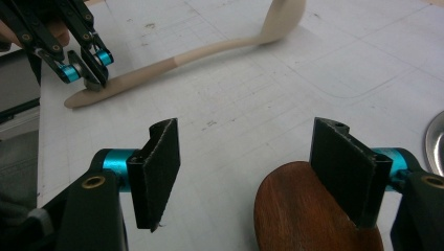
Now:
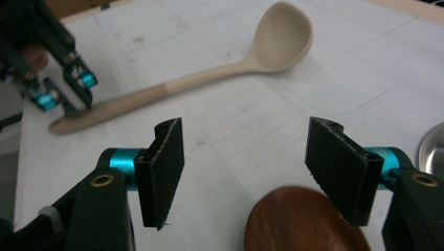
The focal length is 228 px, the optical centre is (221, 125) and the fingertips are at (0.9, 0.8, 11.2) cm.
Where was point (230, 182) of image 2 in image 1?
[240, 159]
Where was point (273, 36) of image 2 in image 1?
[285, 14]
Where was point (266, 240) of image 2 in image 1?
[275, 210]
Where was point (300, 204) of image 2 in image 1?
[308, 178]
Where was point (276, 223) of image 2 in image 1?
[286, 195]
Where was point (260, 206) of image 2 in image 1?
[270, 179]
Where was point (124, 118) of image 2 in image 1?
[138, 92]
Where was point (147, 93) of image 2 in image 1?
[157, 67]
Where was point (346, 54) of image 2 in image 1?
[356, 40]
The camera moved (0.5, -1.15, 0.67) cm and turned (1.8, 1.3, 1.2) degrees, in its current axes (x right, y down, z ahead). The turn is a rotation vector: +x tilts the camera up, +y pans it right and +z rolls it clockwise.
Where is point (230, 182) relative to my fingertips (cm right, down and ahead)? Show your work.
Same point in image 1: (240, 159)
Lens distortion: small
With the camera's turn undone = (240, 159) rotated by (-1.8, -1.3, -1.2) degrees = (236, 166)
Parallax in y = 166 − 182 = -16 px
Pixels from centre = 166 − 125 = 41 px
Depth = (focal length × move down − pixels from centre × move ahead) ÷ parallax = (228 × (-1.15) − 41 × 0.67) ÷ (-16) = (-262.2 − 27.47) ÷ (-16) = -289.67 ÷ (-16) = 18.1 cm
Right of the camera = (x − centre x) × depth ÷ focal length = (230 − 221) × 18.1 ÷ 228 = 0.7 cm
Down from the camera = (y − centre y) × depth ÷ focal length = (182 − 125) × 18.1 ÷ 228 = 4.5 cm
Offset = (right, down, depth) − fingertips = (0.7, 4.5, 18.1) − (0.9, 0.8, 11.2) = (-0.2, 3.7, 6.9) cm
Between the fingers? no
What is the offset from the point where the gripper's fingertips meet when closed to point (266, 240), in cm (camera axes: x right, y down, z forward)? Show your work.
Same point in image 1: (275, 210)
Lens distortion: small
With the camera's turn undone = (275, 210) rotated by (-1.8, -1.3, -1.2) degrees = (272, 217)
Parallax in y = 217 − 240 = -23 px
Pixels from centre = 217 − 125 = 92 px
Depth = (focal length × move down − pixels from centre × move ahead) ÷ parallax = (228 × (-1.15) − 92 × 0.67) ÷ (-23) = (-262.2 − 61.64) ÷ (-23) = -323.84 ÷ (-23) = 14.1 cm
Right of the camera = (x − centre x) × depth ÷ focal length = (266 − 221) × 14.1 ÷ 228 = 2.8 cm
Down from the camera = (y − centre y) × depth ÷ focal length = (240 − 125) × 14.1 ÷ 228 = 7.1 cm
Offset = (right, down, depth) − fingertips = (2.8, 7.1, 14.1) − (0.9, 0.8, 11.2) = (1.9, 6.3, 2.9) cm
Between the fingers? no
